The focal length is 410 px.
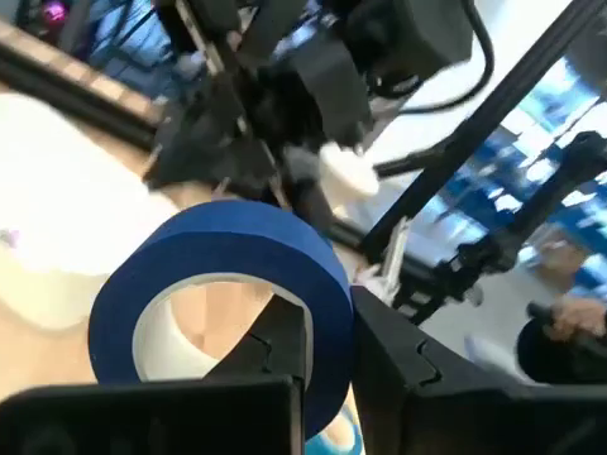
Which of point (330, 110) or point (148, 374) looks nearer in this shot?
point (148, 374)

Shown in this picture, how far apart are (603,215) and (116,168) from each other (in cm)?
513.5

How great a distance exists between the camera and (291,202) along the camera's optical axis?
299 millimetres

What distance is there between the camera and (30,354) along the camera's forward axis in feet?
0.950

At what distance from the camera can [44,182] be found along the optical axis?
407 millimetres

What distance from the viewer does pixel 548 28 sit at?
60.4cm

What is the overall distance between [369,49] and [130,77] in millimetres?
2738

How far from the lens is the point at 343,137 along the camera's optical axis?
0.829ft

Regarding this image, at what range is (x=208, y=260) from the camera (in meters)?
0.084

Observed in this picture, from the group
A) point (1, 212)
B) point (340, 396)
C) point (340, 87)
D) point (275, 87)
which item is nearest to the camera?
point (340, 396)

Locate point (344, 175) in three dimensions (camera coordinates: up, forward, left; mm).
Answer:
(66, 516, -51)

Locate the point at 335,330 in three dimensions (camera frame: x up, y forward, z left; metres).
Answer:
(-0.022, 0.088, -0.007)

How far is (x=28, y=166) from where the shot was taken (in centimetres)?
40.6

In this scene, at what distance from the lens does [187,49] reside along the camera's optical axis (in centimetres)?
27.9

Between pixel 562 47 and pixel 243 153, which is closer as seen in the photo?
pixel 243 153

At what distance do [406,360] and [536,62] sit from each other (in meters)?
0.688

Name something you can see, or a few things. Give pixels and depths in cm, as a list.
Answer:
- blue tape roll [225,293]: 46.9 cm

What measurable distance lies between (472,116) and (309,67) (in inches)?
19.48
